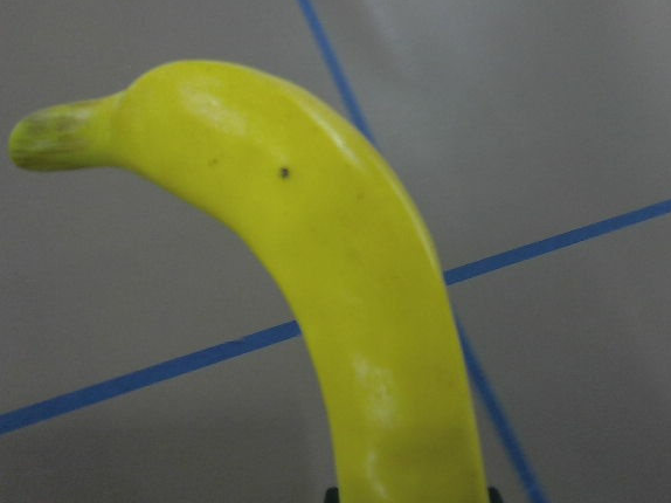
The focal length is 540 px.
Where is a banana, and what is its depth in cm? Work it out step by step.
Location: (227, 135)
Edges: (130, 87), (480, 452)
Apparent span = sqrt((480 - 130)^2 + (452 - 87)^2) = 506 px
True span ≈ 12.4 cm
Depth = focal length * true span / apparent span = 540 * 12.4 / 506 = 13.2 cm
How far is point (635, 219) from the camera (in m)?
0.443
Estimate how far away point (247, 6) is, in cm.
44.0
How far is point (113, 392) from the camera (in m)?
0.307
